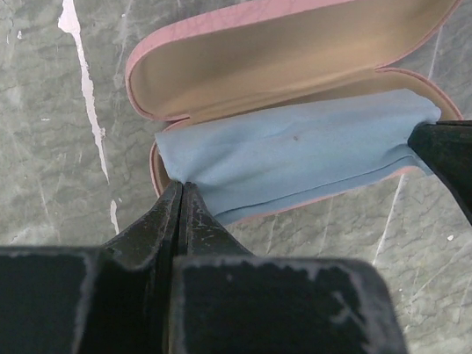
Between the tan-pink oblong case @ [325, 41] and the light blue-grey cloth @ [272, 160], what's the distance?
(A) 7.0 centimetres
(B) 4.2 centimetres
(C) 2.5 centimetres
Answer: A
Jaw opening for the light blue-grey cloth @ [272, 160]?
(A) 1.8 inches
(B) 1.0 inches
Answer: A
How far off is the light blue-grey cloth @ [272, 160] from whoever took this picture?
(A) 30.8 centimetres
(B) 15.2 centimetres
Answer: B
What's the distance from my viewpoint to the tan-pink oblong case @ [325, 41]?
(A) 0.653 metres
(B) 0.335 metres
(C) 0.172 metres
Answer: C
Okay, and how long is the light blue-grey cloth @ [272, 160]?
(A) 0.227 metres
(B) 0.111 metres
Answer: B
